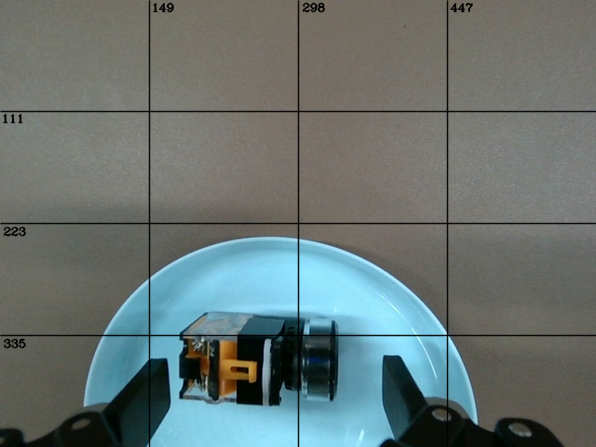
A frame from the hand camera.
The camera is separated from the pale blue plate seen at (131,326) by 178 millimeters.
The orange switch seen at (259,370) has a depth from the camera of 148 millimeters.
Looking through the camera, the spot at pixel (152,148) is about 183 millimeters away.
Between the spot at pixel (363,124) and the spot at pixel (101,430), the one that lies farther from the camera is the spot at pixel (363,124).
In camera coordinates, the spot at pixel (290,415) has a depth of 184 millimeters.
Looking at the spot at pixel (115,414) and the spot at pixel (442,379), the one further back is the spot at pixel (442,379).
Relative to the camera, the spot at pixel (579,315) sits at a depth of 171 millimeters.
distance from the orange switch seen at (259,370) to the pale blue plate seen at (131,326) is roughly 74 millimeters
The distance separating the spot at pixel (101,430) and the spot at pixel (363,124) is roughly 156 millimeters.
